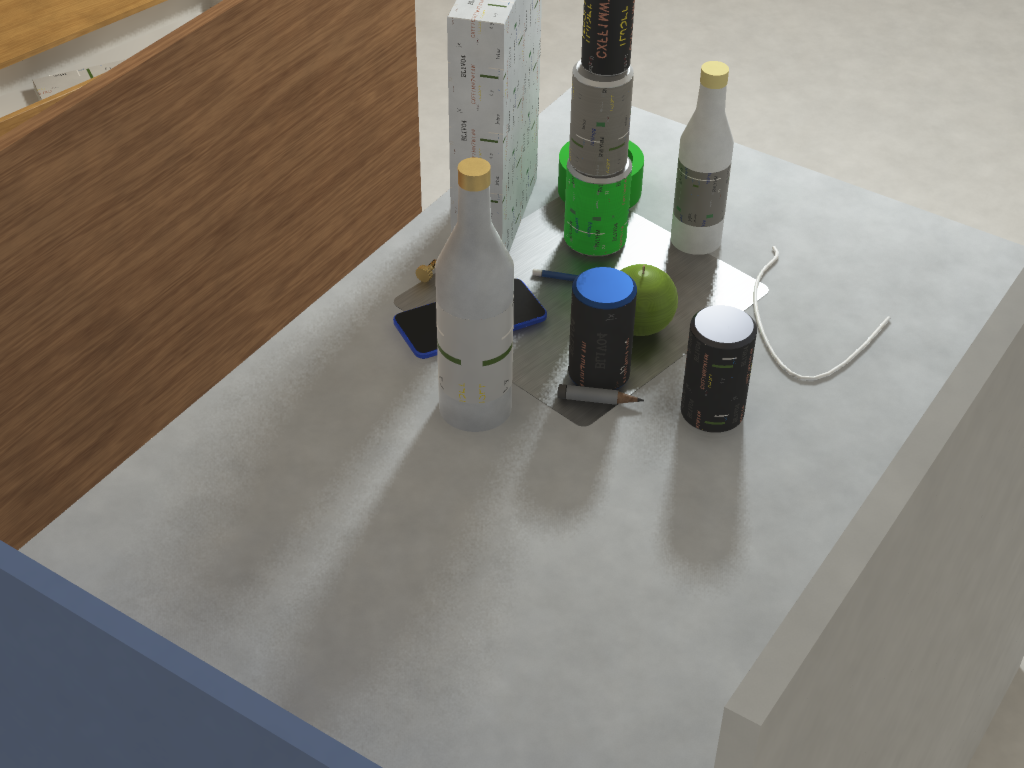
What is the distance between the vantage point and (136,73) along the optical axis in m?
1.770

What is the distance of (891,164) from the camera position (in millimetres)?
3208

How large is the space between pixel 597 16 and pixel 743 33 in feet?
6.729

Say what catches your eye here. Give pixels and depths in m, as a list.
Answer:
- bolt (425, 271): 1.775 m

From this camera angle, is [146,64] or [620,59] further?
[146,64]

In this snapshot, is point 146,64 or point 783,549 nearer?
point 783,549

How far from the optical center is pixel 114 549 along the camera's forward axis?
4.879 ft

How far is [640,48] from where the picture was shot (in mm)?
3534

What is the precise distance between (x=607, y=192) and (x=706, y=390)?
0.995 feet

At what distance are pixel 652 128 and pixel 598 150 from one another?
0.322m

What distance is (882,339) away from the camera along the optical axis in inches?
67.91

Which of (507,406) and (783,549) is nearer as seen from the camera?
(783,549)

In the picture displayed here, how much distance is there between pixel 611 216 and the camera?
1.786 meters

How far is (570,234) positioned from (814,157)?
1.537 meters

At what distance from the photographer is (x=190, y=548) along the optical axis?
1.489m

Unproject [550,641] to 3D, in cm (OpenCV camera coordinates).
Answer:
(3.5, 23.2, 141.3)

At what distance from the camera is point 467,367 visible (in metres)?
1.551

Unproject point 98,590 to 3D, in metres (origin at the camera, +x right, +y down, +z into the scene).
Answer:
(-0.382, 0.191, 1.450)
